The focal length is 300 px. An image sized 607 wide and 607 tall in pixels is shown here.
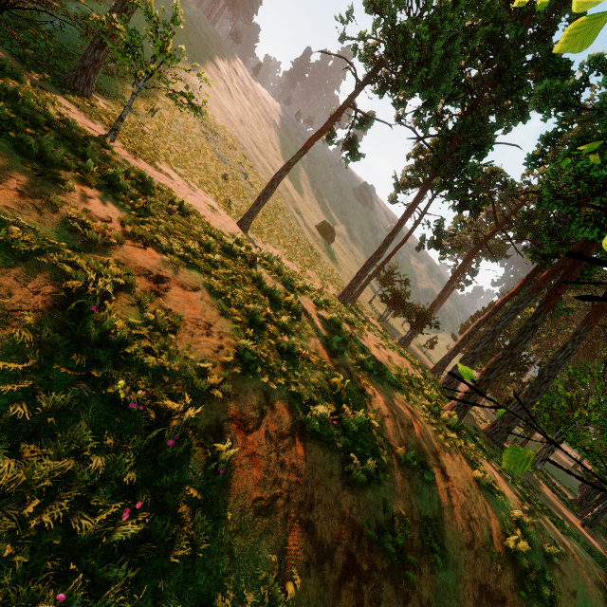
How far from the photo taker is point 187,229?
29.8ft

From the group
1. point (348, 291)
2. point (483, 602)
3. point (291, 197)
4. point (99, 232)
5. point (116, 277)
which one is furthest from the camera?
point (291, 197)

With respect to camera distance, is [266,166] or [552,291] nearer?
[552,291]

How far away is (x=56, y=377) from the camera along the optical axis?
11.4 ft

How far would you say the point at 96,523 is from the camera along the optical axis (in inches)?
113

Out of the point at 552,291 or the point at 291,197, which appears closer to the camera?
the point at 552,291

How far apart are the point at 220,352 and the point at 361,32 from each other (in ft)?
57.8

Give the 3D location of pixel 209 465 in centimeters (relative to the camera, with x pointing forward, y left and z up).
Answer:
(419, 130, -223)

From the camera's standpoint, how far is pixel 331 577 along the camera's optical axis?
4887 millimetres

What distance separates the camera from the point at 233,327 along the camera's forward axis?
261 inches

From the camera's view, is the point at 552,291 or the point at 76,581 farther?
the point at 552,291

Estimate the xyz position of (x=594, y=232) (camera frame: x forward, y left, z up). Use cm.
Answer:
(1052, -1008, 245)

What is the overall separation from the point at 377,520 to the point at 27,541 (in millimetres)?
5598

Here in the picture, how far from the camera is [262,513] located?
179 inches

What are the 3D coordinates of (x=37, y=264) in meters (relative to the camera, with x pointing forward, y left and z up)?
(4.24, 3.72, 0.55)

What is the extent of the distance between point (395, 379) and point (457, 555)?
17.4ft

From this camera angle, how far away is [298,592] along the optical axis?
4.41 m

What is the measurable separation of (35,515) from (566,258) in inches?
1115

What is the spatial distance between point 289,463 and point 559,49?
5780 mm

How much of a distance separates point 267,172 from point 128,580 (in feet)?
140

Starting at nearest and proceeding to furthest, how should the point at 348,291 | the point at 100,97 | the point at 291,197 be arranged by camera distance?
the point at 100,97 < the point at 348,291 < the point at 291,197

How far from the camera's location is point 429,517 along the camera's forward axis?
6.92 m

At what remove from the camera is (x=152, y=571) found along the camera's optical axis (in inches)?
127
